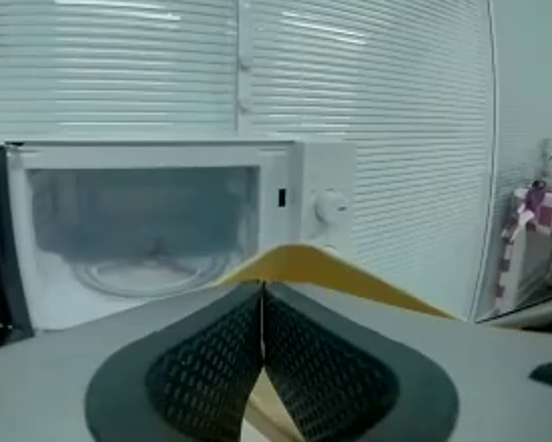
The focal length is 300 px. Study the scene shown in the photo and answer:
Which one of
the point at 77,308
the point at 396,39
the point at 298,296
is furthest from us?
the point at 396,39

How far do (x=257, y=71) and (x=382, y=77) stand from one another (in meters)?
0.387

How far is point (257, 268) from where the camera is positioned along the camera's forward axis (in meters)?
0.207

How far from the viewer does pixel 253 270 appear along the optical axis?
0.672ft

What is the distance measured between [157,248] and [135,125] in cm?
25.7

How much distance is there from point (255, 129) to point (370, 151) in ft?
1.156

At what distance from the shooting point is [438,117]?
2.994 feet

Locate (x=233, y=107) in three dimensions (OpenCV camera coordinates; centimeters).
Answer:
(-9.5, -25.0, 63.6)

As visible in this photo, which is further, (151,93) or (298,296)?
(151,93)

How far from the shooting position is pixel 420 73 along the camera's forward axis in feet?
2.732

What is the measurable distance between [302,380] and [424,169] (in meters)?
0.989

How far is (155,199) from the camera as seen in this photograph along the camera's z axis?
23.16 inches

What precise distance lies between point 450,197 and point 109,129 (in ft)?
3.610

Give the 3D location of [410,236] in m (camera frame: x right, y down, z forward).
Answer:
(0.443, 0.063, 0.989)

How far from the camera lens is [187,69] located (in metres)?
0.572

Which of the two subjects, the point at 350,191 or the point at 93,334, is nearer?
the point at 93,334

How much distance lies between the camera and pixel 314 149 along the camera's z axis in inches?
14.00

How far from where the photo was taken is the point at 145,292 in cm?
40.7

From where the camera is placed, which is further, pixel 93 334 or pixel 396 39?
pixel 396 39

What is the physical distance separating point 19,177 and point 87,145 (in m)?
0.087

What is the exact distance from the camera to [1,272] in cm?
25.9

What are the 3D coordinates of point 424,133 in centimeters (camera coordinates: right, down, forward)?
(48.5, -26.1, 90.0)

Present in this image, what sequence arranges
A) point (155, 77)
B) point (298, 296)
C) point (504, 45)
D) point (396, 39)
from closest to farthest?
1. point (298, 296)
2. point (155, 77)
3. point (396, 39)
4. point (504, 45)
